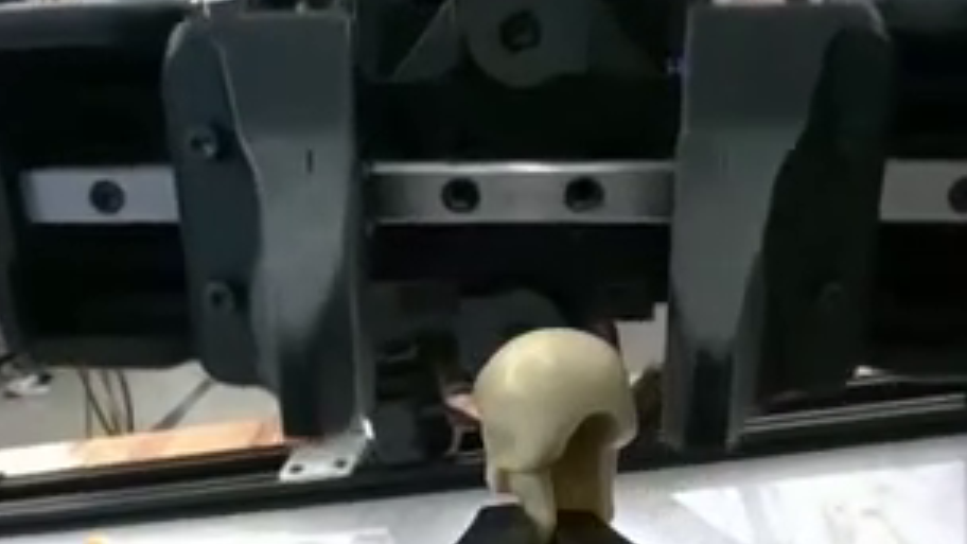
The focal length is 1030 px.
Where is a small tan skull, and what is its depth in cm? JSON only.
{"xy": [555, 402], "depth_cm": 10.9}
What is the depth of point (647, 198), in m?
0.167
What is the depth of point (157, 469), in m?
0.719
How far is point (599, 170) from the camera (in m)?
0.165
